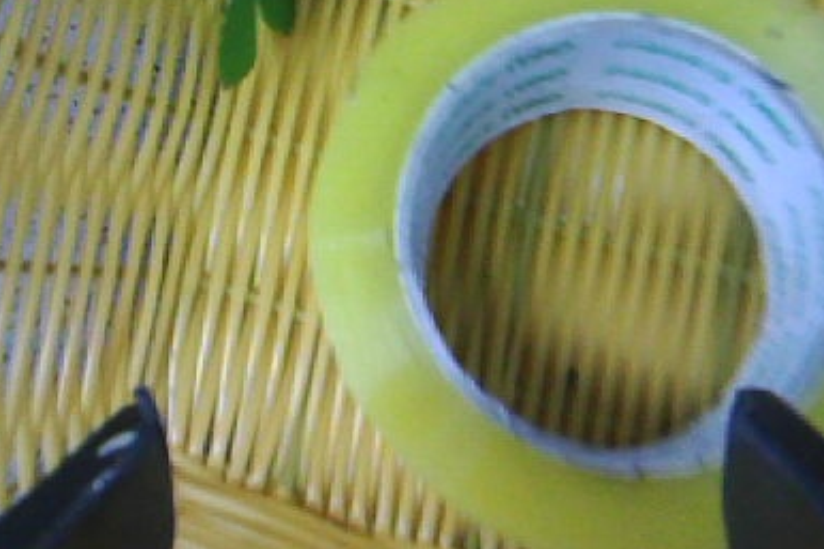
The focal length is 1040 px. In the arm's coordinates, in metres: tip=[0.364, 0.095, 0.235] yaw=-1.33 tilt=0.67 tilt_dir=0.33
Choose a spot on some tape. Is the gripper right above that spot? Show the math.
Tape: pixel (682, 39)
Going straight down, the gripper lands at: (468, 487)
Error right in the image ≈ 0.043 m
Error up in the image ≈ 0.077 m
Image right, in the arm's axes = (cos(yaw), sin(yaw)) = (cos(-1.33), sin(-1.33)) = (0.238, -0.971)
Image up, in the arm's axes = (-sin(yaw), cos(yaw)) = (0.971, 0.238)
Move = error right * image right + error up * image up = 0.043 * (0.238, -0.971) + 0.077 * (0.971, 0.238) = (0.085, -0.023) m
New position = tip + move = (0.364, 0.095) + (0.085, -0.023) = (0.449, 0.072) m
Length of the move = sqrt(0.085^2 + (-0.023)^2) = 0.088 m
Lined up (within 0.02 m)? 0.088 >= 0.02, so no
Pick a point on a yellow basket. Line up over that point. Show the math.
Yellow basket: pixel (75, 229)
Going straight down, the gripper lands at: (468, 487)
Error right in the image ≈ -0.082 m
Error up in the image ≈ 0.056 m
Image right, in the arm's axes = (cos(yaw), sin(yaw)) = (cos(-1.33), sin(-1.33)) = (0.238, -0.971)
Image up, in the arm's axes = (-sin(yaw), cos(yaw)) = (0.971, 0.238)
Move = error right * image right + error up * image up = -0.082 * (0.238, -0.971) + 0.056 * (0.971, 0.238) = (0.035, 0.093) m
New position = tip + move = (0.364, 0.095) + (0.035, 0.093) = (0.399, 0.188) m
Length of the move = sqrt(0.035^2 + 0.093^2) = 0.099 m
Lined up to begin with (within 0.02 m)? 0.099 >= 0.02, so no
